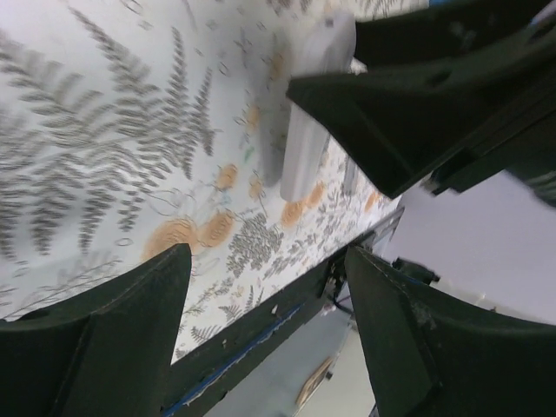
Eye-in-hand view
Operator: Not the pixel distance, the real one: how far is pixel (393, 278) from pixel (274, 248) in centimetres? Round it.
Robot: The Euclidean distance from pixel (393, 278) to pixel (274, 248) measures 23 centimeters.
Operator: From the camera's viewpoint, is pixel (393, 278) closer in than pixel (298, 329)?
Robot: yes
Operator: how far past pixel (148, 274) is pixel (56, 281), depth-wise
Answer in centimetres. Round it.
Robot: Pixel (56, 281) sits deeper in the scene than pixel (148, 274), by 5 centimeters.
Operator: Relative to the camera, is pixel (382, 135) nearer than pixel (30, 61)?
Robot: no
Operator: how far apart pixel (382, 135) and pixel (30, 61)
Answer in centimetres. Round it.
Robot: Between pixel (382, 135) and pixel (30, 61), the distance is 14 centimeters.
